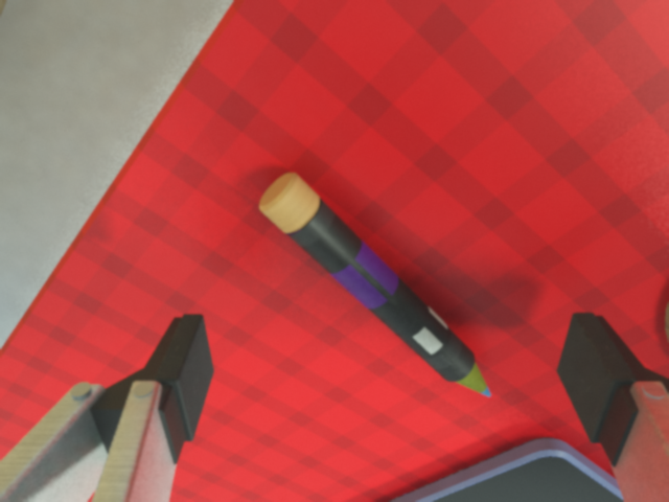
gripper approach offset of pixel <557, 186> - 1.2 cm
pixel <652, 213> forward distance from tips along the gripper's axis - 1.1 cm
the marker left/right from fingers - left by 0.5 cm
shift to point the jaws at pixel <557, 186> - right by 4.5 cm / up by 4.6 cm
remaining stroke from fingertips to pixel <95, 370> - 3.0 cm
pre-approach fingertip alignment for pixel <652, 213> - right by 7.2 cm / up by 3.9 cm
